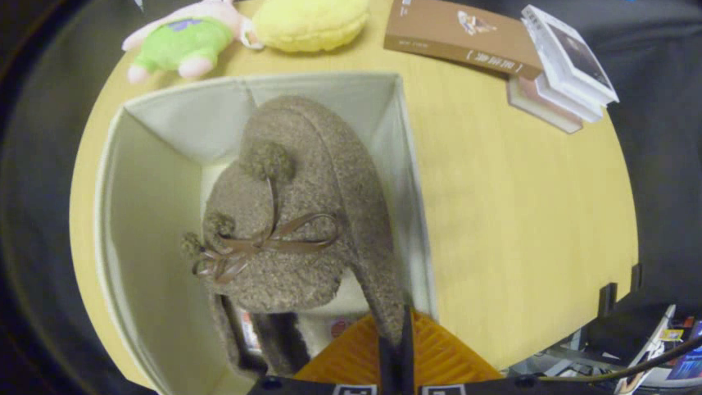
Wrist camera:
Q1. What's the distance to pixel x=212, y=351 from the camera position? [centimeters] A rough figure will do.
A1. roughly 21 centimeters

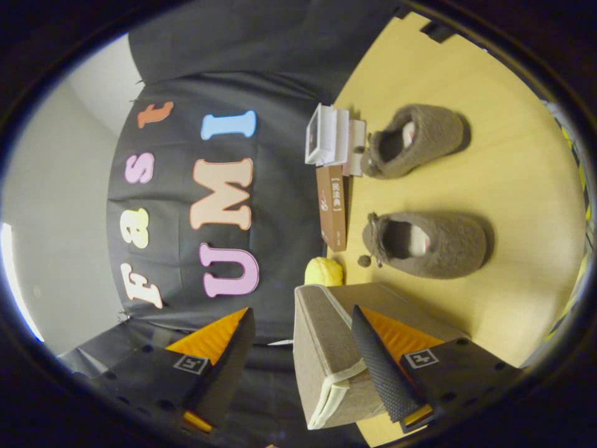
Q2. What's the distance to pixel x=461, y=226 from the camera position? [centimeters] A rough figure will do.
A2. roughly 14 centimeters

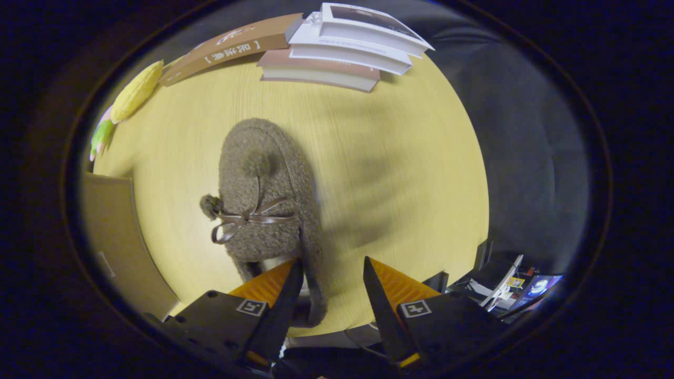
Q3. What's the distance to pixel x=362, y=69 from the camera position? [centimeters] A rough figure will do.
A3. roughly 17 centimeters

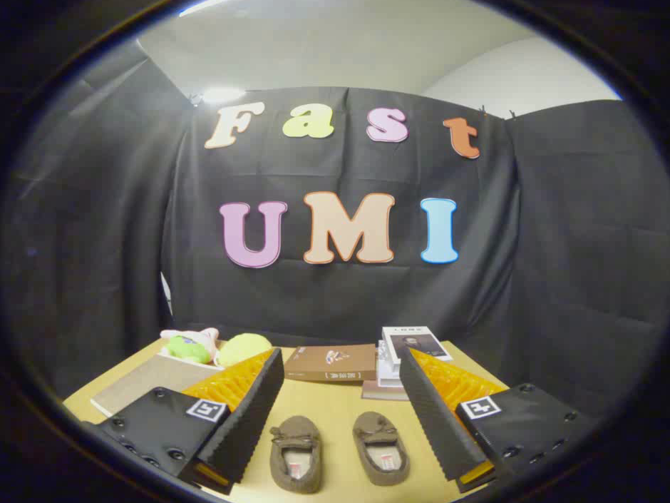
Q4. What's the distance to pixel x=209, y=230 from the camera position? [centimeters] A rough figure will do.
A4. roughly 85 centimeters

